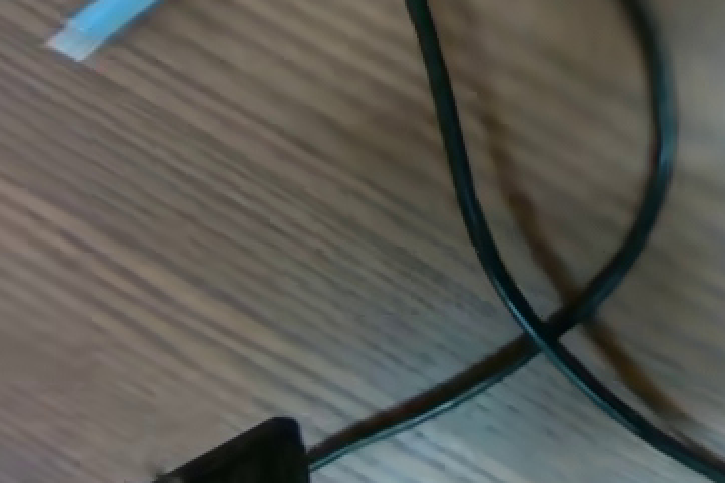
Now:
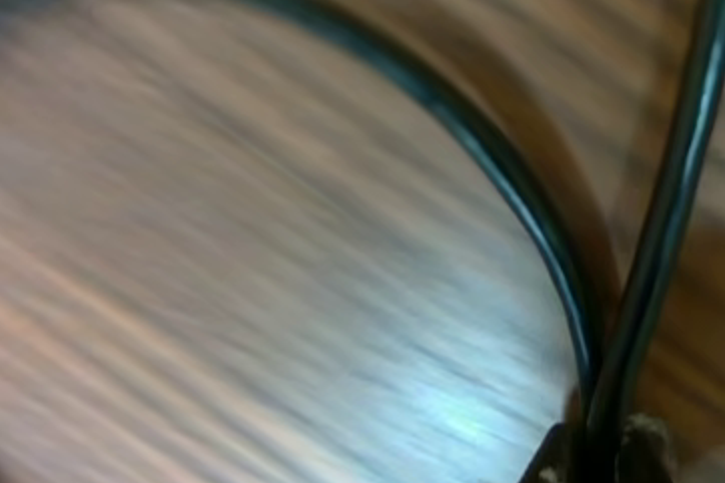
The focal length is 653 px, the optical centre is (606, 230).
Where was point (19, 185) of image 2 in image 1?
out of view
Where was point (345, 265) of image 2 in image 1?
[124, 154]
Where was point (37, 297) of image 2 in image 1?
out of view
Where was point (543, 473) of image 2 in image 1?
on the gripper
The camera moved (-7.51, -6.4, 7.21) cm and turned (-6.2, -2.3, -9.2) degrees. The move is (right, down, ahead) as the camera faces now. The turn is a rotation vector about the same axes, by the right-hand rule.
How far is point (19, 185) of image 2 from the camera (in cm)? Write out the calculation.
Same point in image 1: out of view, so can't triangulate
Estimated depth ≈ 10.7 cm
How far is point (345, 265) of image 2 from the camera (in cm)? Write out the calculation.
Same point in image 1: (124, 154)
Lens distortion: small
Without the rotation = (124, 154) rotated by (6.2, 2.3, 9.2) degrees = (176, 10)
Disparity in y = 10 − 265 = -255 px
Pixels from centre = 10 − 230 = -220 px
Depth = (focal length × move down − pixels from centre × move ahead) / disparity = (653 × (-6.4) − (-220) × 7.21) / (-255) = (-4179.2 − (-1586.2)) / (-255) = -2593 / (-255) = 10.2 cm
